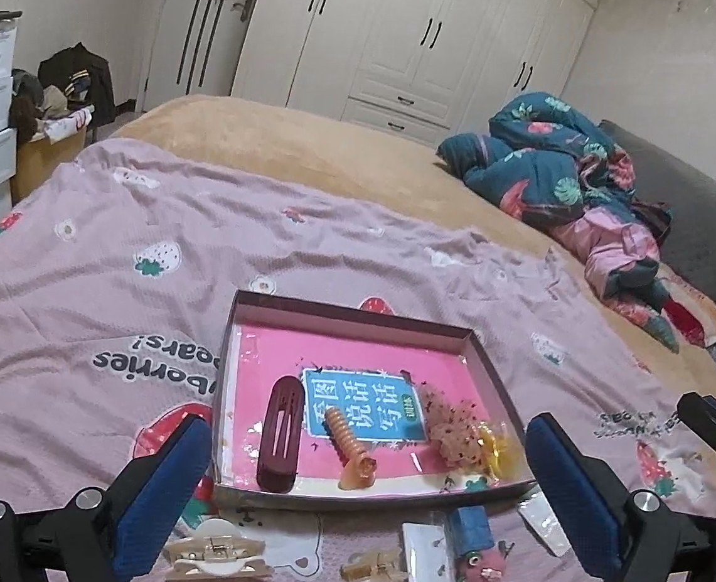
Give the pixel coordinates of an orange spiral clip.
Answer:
[351,455]

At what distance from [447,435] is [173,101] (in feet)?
4.712

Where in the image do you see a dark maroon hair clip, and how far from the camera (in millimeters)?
(280, 442), 300 millimeters

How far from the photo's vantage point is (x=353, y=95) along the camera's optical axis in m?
2.462

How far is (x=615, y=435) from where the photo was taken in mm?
450

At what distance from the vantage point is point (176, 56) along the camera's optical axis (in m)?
2.519

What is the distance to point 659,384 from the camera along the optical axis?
21.89 inches

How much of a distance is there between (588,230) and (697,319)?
58.5cm

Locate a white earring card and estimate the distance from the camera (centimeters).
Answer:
(427, 557), 24.4 centimeters

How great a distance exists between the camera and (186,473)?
0.089m

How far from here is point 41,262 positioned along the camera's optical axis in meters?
0.344

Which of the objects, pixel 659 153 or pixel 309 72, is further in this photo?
pixel 309 72

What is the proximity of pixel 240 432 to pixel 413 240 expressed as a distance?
0.516m

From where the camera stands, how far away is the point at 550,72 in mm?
2432

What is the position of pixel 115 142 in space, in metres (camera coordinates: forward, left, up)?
(0.634, 0.495, 0.309)

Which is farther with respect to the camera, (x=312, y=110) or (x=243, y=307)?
(x=312, y=110)

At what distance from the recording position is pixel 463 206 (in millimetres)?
1133

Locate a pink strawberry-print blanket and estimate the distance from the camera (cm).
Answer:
(53,303), 31.5 cm

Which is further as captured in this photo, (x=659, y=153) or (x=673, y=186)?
(x=659, y=153)

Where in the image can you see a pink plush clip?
(480,574)

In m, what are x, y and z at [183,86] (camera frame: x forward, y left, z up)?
(2.683, 1.462, 1.736)

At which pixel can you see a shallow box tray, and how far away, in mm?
(233,397), 331 mm

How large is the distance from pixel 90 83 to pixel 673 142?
3.267 m
